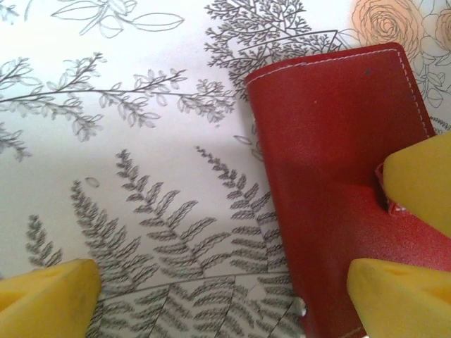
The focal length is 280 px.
- What's the camera depth reading for the red card holder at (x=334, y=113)? Measure in millimetres. Reply in plain English.
- Depth: 104 mm.
- If I want the fingers aimed exactly at the red card holder, how do I shift them without going forward? Measure in millimetres. Reply in plain English.
- 38 mm right and 46 mm up in the end effector's frame.
